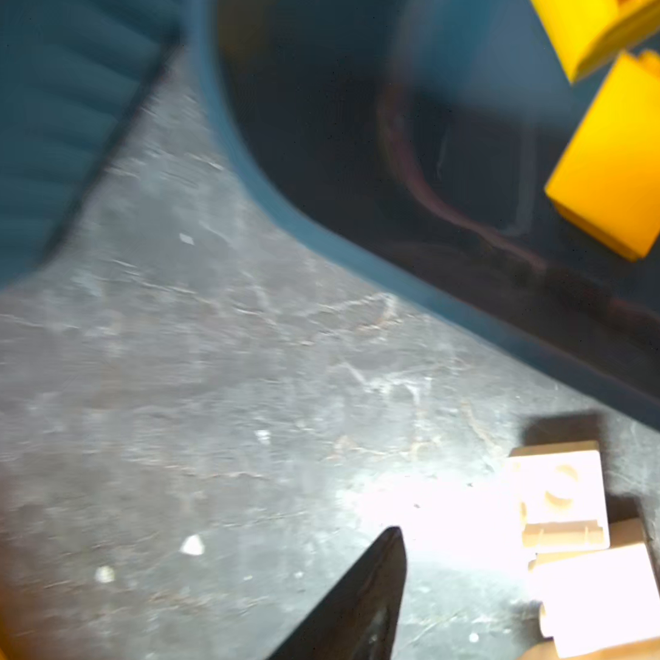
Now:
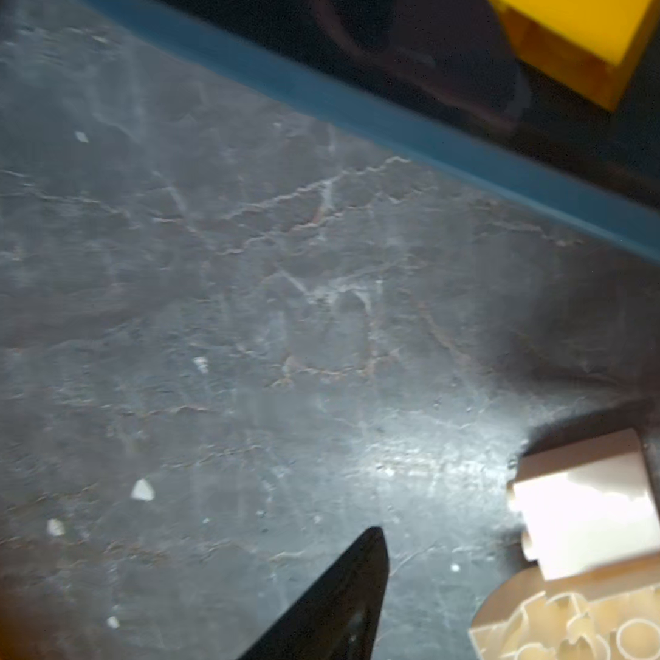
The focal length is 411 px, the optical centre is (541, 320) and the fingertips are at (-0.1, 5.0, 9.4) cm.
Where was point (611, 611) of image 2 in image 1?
out of view
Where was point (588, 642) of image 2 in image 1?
out of view
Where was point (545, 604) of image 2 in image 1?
out of view
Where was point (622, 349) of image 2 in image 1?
[633, 452]
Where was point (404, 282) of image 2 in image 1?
[450, 381]
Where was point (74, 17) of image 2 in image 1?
[197, 147]
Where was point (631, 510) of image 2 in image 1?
[639, 600]
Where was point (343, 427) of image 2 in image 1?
[384, 501]
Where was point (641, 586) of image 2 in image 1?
out of view
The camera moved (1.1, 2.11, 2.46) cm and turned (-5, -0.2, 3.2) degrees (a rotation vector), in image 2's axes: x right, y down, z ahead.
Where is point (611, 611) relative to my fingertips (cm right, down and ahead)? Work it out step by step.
Same point in image 1: out of view, so can't triangulate
Depth ≈ 11.7 cm
Right of the camera ≈ 2.0 cm
Down from the camera ≈ 7.8 cm
From the fingertips = (right, down, depth) - fingertips = (2.0, 7.8, 11.7) - (-0.1, 5.0, 9.4) = (2.1, 2.8, 2.3) cm
Is that point where the fingertips would close? no
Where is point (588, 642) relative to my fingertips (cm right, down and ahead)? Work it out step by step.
Same point in image 1: out of view, so can't triangulate
Depth ≈ 12.1 cm
Right of the camera ≈ 1.4 cm
Down from the camera ≈ 8.9 cm
From the fingertips = (right, down, depth) - fingertips = (1.4, 8.9, 12.1) - (-0.1, 5.0, 9.4) = (1.5, 3.9, 2.7) cm
Is that point where the fingertips would close? no
